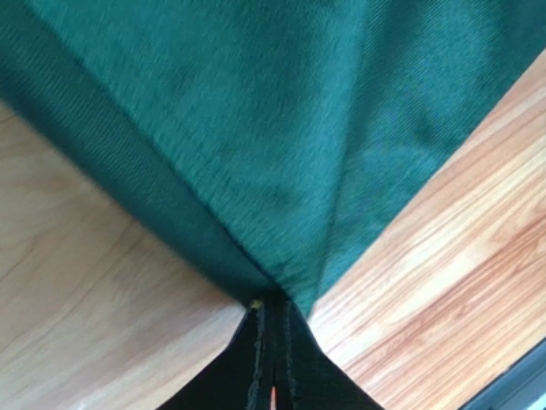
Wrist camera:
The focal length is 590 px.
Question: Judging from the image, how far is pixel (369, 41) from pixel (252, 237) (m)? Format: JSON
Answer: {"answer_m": 0.053}

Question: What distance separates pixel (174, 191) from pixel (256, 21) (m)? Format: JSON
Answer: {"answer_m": 0.040}

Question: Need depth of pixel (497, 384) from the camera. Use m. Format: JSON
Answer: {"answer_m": 0.252}

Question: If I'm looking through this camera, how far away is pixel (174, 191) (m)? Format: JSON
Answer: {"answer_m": 0.129}

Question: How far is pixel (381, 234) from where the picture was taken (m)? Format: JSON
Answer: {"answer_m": 0.170}

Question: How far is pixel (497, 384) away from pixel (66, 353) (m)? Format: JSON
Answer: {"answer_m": 0.193}

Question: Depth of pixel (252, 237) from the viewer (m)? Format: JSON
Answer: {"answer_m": 0.143}

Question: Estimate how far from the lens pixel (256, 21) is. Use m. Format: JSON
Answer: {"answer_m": 0.121}

